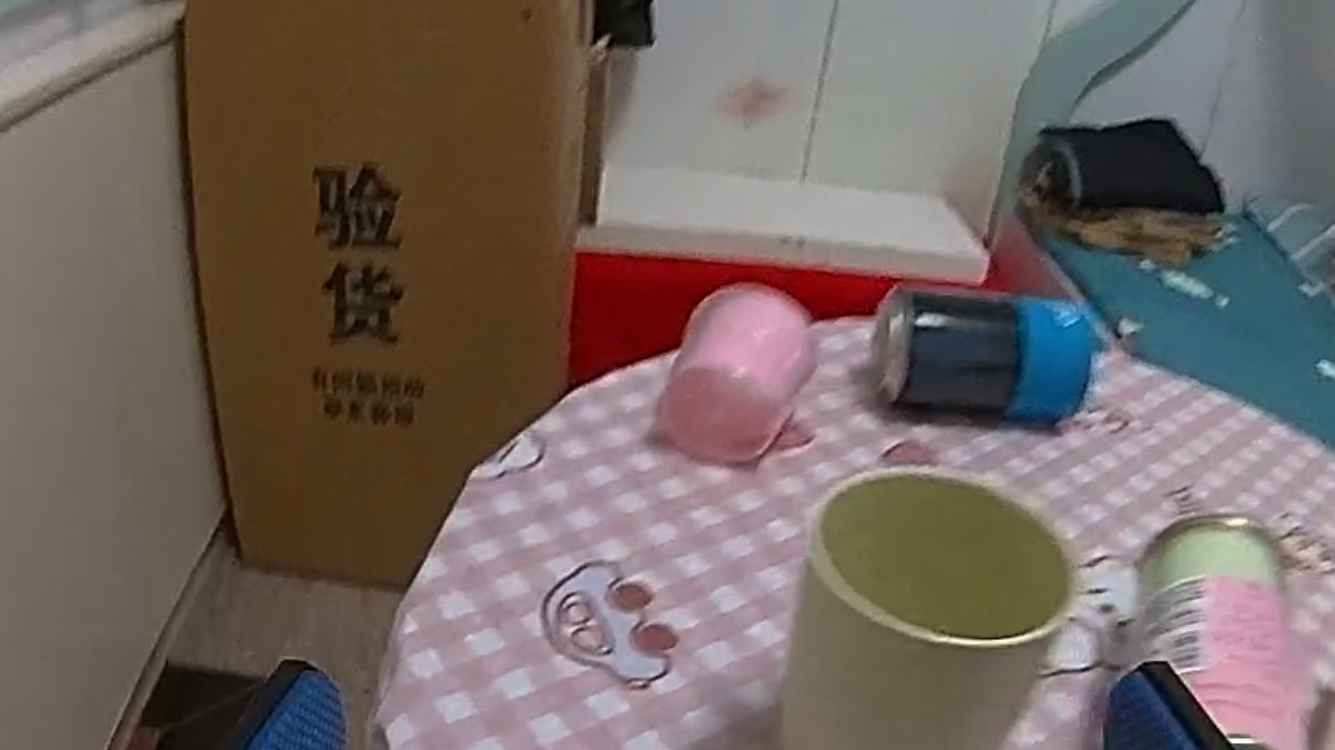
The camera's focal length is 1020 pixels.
<question>Should a rope on the tall cardboard box at pixel (378,254) be pulled rightwards to centre it in the frame?
A: no
B: yes</question>
<answer>B</answer>
<question>Of the right or left border of the picture, which does the tall cardboard box at pixel (378,254) sit away from?
A: left
B: right</question>
<answer>B</answer>
